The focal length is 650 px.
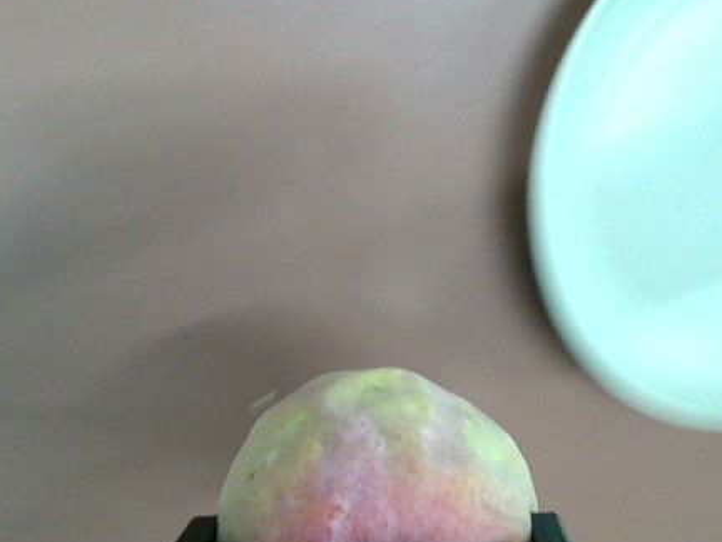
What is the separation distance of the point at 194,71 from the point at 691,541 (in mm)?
327

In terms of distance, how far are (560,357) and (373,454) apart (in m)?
0.177

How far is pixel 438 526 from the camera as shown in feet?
0.402

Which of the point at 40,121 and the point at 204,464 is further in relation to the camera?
the point at 204,464

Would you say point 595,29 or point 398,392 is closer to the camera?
point 398,392

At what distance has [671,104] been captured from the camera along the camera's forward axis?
249 millimetres

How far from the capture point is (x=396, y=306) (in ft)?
0.886

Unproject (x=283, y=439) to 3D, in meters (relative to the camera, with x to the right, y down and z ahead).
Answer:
(-0.016, 0.035, 0.137)

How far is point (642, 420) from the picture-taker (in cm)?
29.6

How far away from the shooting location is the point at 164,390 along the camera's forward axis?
27.5 cm

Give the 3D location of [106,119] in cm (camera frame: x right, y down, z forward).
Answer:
(-9.0, -5.4, 24.2)

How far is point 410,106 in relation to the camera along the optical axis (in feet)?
0.810

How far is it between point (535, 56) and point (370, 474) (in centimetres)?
18.1

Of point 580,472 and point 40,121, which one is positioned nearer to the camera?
point 40,121

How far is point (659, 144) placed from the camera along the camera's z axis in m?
0.253

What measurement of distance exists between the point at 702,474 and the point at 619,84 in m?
0.201

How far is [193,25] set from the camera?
23.4cm
